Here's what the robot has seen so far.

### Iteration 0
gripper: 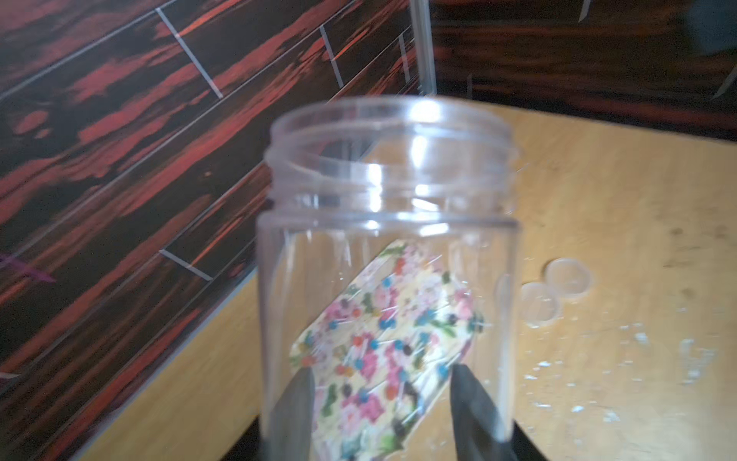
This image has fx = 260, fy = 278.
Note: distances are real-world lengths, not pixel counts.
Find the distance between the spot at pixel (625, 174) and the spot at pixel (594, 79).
20.2 centimeters
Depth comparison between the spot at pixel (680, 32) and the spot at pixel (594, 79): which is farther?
the spot at pixel (594, 79)
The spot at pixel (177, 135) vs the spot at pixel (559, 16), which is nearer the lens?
the spot at pixel (177, 135)
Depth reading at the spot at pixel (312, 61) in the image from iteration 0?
48.7 centimeters

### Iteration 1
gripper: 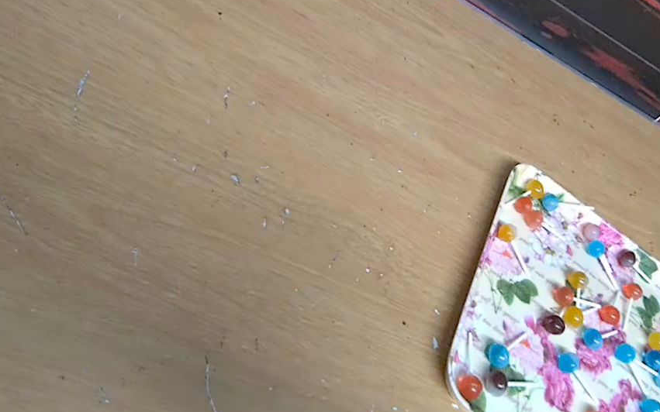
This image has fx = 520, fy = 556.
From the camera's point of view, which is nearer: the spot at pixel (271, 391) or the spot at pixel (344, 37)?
the spot at pixel (271, 391)

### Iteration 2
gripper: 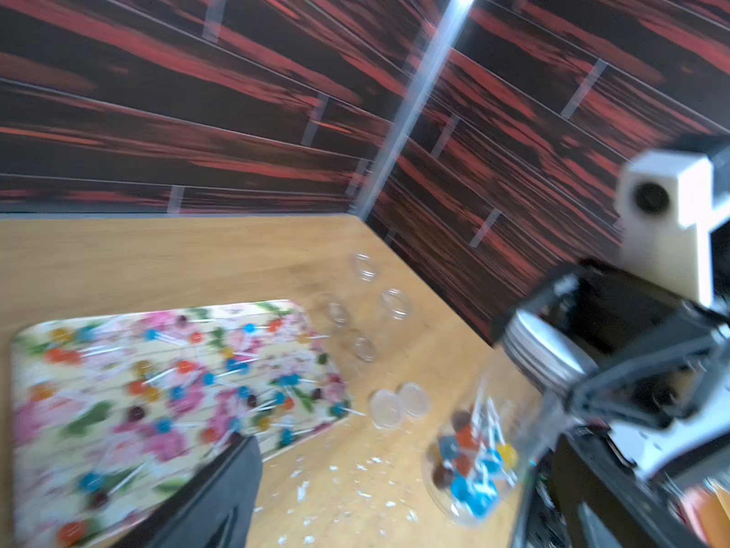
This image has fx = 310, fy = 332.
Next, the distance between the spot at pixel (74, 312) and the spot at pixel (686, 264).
54.9 centimeters
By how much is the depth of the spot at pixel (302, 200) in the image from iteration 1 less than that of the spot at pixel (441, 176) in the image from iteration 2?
44.4 centimeters
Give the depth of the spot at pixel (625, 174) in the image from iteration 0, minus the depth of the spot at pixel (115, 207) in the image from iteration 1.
12.6 centimeters
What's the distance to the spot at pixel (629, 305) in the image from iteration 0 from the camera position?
33.7 centimeters
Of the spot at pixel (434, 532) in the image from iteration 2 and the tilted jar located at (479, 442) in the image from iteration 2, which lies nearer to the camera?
the tilted jar located at (479, 442) in the image from iteration 2
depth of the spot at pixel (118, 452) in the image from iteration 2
30.0 centimeters
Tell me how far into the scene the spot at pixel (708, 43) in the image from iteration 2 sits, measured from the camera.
47.8 centimeters
